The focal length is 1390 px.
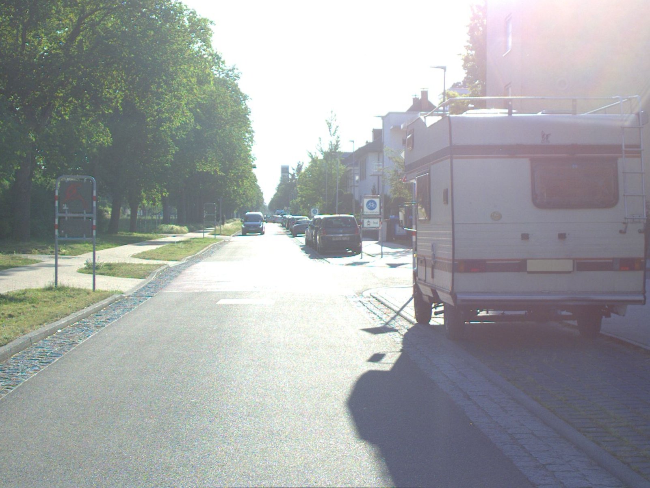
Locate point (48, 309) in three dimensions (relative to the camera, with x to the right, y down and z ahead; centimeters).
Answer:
(-428, 101, 2152)

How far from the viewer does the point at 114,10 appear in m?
49.2

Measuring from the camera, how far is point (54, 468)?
8559mm

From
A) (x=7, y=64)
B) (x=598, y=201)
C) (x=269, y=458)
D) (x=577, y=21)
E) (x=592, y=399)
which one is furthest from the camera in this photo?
(x=577, y=21)

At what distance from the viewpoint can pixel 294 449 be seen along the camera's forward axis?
913cm

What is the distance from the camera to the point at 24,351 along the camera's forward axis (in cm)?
1503

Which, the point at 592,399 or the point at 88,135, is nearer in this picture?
the point at 592,399

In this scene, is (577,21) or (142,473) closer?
(142,473)

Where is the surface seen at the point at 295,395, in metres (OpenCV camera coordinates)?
(-0.25, 1.27, 11.79)

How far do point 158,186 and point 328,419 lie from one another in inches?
2758

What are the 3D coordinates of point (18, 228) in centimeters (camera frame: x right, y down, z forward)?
(-1201, -60, 5436)

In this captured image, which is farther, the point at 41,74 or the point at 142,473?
the point at 41,74

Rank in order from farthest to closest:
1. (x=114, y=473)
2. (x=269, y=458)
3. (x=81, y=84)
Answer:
(x=81, y=84)
(x=269, y=458)
(x=114, y=473)

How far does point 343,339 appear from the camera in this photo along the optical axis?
17171mm

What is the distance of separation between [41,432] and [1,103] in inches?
1205

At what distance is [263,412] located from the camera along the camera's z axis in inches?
421

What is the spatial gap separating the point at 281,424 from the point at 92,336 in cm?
771

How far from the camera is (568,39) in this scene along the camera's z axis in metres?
52.4

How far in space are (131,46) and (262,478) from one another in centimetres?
4225

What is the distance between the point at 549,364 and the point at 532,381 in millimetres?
1393

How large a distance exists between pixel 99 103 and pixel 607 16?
19579 mm

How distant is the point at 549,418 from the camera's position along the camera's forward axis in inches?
425

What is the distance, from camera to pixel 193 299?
82.2 ft
